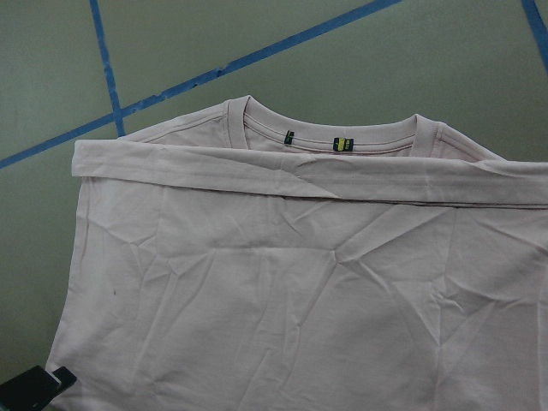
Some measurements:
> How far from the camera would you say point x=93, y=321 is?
41.9 cm.
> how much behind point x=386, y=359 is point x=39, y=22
14.6 cm.
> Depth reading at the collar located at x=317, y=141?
35.8 cm.
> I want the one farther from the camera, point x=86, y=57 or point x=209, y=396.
Point x=86, y=57.
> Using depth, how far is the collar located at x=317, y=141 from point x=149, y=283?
22.0 cm.
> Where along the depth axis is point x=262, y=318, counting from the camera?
36.3 cm.
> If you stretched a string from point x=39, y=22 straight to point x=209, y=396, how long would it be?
46.8 cm.
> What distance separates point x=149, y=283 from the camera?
40.2 cm.
